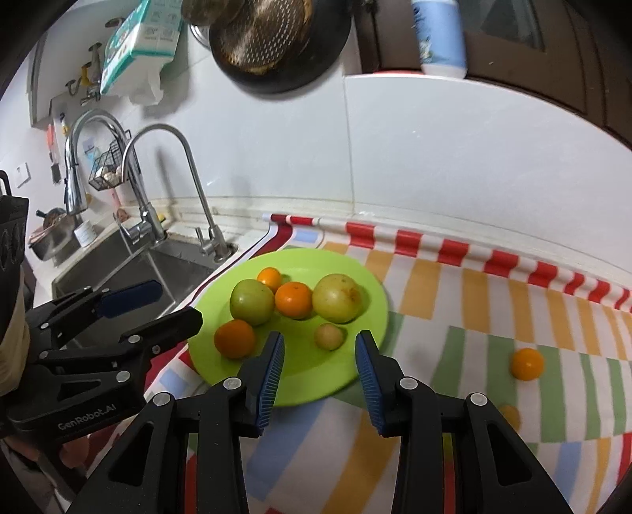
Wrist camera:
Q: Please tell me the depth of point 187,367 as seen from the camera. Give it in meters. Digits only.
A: 0.221
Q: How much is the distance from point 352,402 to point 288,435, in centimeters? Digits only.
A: 6.1
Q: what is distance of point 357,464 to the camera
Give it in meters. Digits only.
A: 0.140
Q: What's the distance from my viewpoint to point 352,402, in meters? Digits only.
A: 0.184
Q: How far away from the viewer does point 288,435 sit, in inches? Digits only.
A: 6.5
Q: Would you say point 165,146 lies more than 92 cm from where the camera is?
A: no
